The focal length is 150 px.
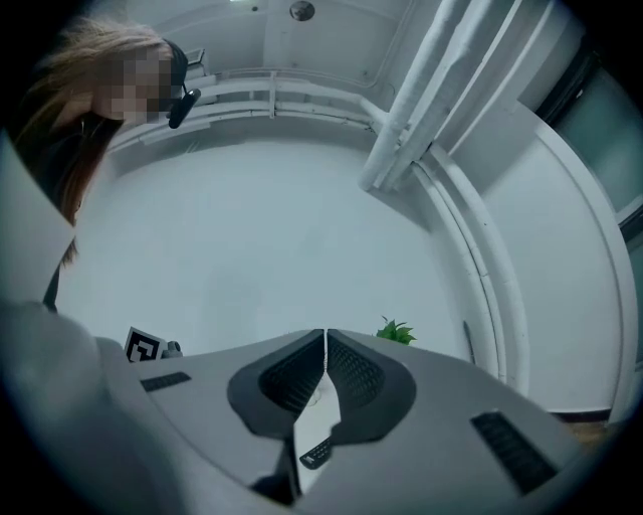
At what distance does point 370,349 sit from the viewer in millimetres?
75

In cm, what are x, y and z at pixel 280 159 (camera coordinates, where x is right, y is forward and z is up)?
(-37.5, 113.7, 79.8)

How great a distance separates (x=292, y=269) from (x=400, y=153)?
107.8cm

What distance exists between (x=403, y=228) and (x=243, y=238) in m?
1.103

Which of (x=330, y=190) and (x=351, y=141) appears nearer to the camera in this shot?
(x=330, y=190)

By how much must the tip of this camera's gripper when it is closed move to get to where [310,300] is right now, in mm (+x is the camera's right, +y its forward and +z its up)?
(-65, 635, -176)

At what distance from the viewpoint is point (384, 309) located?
2.619 feet

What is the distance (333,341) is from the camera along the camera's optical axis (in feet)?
0.316

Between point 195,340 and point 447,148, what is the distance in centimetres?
199.2

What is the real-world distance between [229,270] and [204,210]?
1.538 feet

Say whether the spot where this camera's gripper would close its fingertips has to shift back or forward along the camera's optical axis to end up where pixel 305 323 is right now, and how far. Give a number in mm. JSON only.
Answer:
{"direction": "forward", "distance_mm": 583}

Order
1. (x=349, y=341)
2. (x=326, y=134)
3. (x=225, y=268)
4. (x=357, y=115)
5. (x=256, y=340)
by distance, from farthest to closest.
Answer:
(x=326, y=134), (x=357, y=115), (x=225, y=268), (x=256, y=340), (x=349, y=341)

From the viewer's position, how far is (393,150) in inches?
36.55

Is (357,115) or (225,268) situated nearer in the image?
(225,268)

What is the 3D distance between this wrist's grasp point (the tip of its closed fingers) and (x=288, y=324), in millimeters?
650

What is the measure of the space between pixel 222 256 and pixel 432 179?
138.7 cm

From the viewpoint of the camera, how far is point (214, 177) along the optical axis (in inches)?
36.77

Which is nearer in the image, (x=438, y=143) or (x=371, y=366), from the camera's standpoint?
(x=371, y=366)

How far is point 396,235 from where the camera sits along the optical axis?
1043 mm

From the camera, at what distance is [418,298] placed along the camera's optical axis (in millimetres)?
872

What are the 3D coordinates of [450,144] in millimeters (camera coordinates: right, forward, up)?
(944, 804, 830)

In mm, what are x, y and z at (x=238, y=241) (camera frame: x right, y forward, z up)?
(-482, 781, 69)

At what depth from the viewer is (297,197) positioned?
994 mm

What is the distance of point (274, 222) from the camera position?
0.877 m

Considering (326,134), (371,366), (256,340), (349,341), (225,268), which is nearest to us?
(371,366)

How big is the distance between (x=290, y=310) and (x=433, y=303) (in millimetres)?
915

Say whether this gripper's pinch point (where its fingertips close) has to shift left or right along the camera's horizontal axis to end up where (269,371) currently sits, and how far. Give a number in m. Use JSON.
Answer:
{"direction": "left", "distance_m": 0.019}
